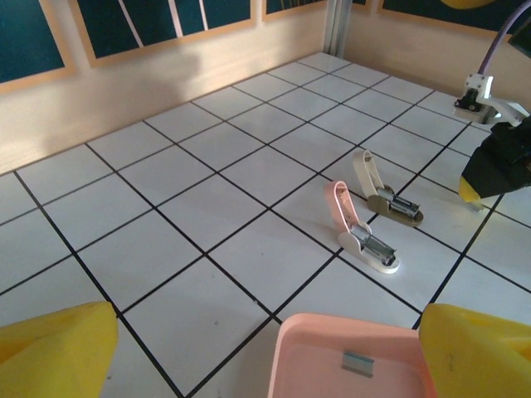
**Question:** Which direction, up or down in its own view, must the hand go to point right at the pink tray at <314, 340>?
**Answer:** down

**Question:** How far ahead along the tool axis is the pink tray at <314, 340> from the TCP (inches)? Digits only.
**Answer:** 5.0

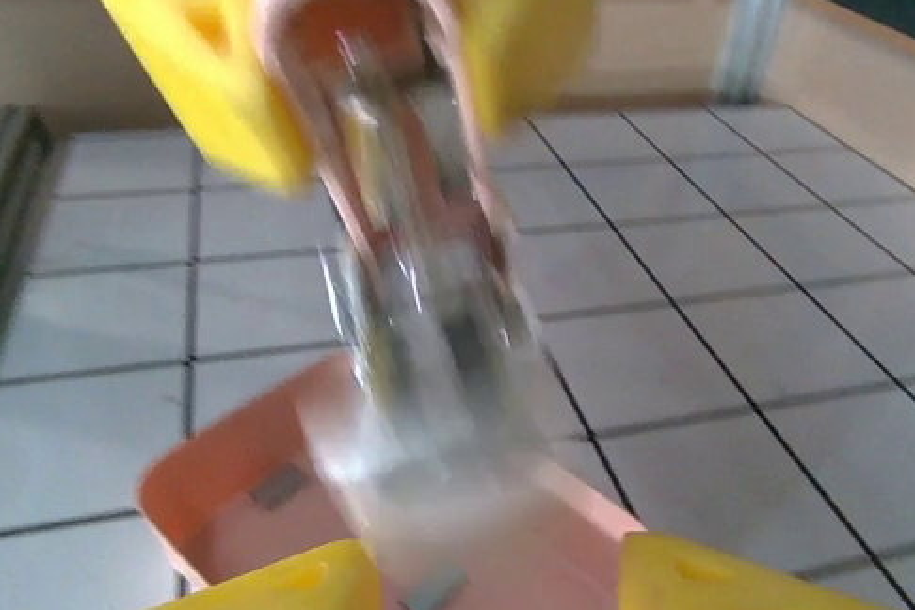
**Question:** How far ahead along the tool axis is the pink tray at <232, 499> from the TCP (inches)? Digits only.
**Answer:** 7.5

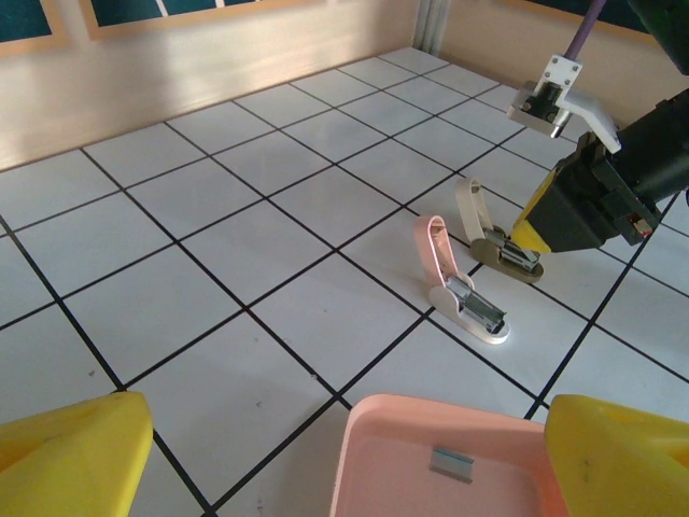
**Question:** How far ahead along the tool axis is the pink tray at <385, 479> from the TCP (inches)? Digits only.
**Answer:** 3.8

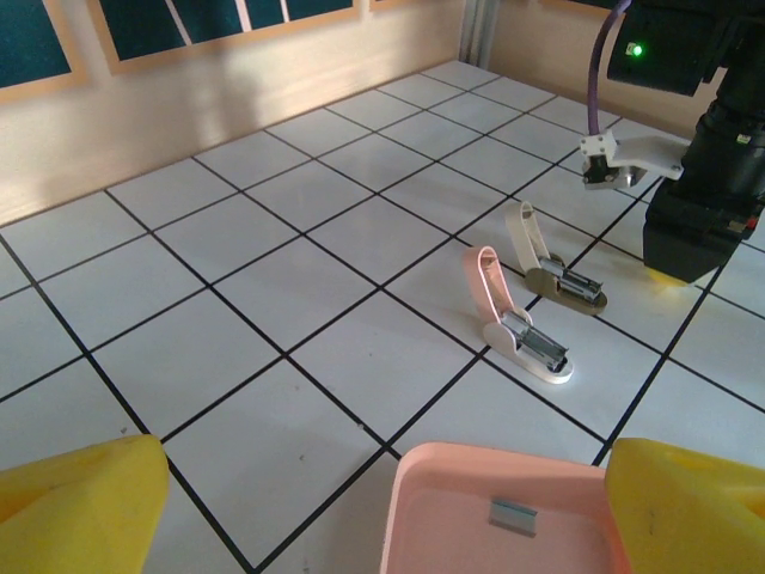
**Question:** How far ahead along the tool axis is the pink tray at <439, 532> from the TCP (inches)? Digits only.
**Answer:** 4.0

